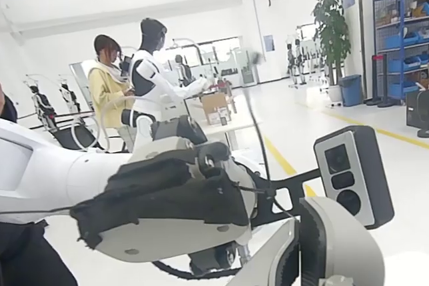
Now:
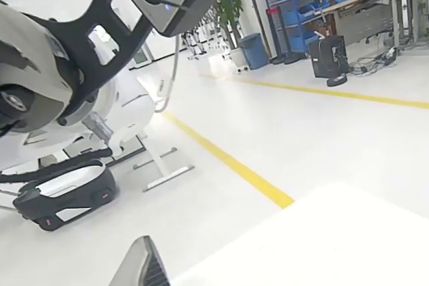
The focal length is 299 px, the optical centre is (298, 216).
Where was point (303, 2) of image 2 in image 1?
[411, 53]
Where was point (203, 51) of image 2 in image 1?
[303, 82]
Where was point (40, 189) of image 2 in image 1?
hidden
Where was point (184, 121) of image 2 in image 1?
[272, 141]
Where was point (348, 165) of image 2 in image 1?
[424, 222]
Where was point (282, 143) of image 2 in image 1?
hidden
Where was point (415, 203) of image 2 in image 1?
out of view
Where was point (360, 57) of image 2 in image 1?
out of view
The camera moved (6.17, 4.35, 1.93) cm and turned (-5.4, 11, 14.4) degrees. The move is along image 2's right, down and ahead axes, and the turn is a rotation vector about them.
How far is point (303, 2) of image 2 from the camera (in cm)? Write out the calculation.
Same point in image 1: (411, 53)
Lens distortion: small
Corrected for the turn = (411, 53) rotated by (5.4, -11, -14.4) degrees = (307, 5)
Shift in x = 307 - 303 = 4 px, too small to triangulate
Depth ≈ 446.5 cm
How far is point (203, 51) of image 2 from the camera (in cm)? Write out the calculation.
Same point in image 1: (303, 82)
Lens distortion: small
Corrected for the turn = (303, 82) rotated by (5.4, -11, -14.4) degrees = (204, 53)
Shift in y = 53 - 51 = 2 px, too small to triangulate
Depth ≈ 605.6 cm
